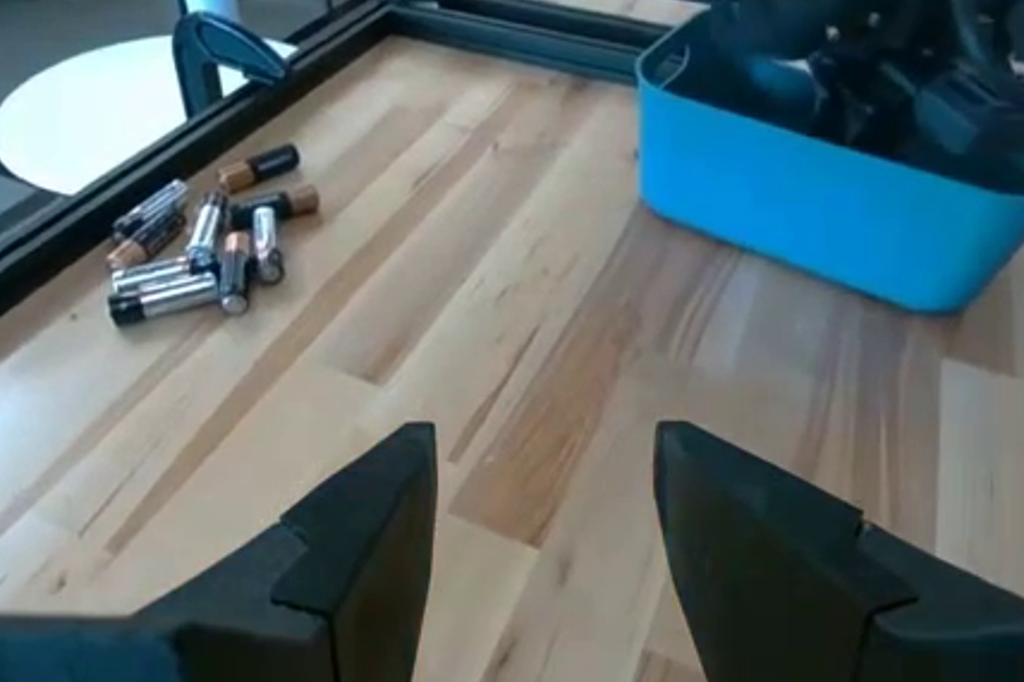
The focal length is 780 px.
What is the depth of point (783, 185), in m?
0.370
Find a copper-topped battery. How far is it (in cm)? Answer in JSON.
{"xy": [149, 242], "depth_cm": 39.3}
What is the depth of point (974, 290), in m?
0.360
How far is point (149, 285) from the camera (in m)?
0.364
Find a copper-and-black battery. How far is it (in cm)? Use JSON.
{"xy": [245, 173], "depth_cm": 44.2}
